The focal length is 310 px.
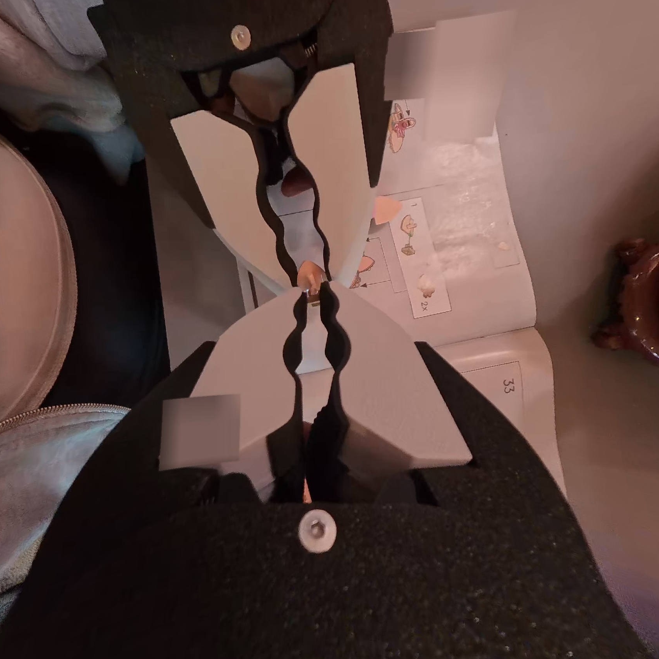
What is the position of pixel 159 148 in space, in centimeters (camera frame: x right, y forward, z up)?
(-6.3, 11.0, 6.7)

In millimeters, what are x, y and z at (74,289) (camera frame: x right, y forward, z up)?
(-177, 211, 28)

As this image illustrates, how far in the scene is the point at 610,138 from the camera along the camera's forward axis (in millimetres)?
206

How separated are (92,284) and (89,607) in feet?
0.80

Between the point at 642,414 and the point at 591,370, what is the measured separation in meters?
0.05

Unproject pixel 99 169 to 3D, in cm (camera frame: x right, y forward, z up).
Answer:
(-20.6, 26.6, 14.4)

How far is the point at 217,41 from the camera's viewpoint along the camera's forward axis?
0.301 feet

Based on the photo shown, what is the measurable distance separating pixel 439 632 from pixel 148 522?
0.05 m

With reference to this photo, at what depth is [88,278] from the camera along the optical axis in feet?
0.73

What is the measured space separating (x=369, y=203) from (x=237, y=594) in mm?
123

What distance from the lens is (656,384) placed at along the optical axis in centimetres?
21.7

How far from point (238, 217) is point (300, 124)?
4.3 centimetres

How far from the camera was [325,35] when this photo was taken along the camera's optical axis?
0.10m

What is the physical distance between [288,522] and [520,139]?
251 mm

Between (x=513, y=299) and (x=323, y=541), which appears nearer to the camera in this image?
(x=323, y=541)

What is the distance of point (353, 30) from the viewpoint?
9.5 centimetres

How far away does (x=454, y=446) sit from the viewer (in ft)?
0.22

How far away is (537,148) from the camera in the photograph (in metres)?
0.20

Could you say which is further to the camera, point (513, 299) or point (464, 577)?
point (513, 299)

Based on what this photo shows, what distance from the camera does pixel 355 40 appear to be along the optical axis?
9.6 centimetres
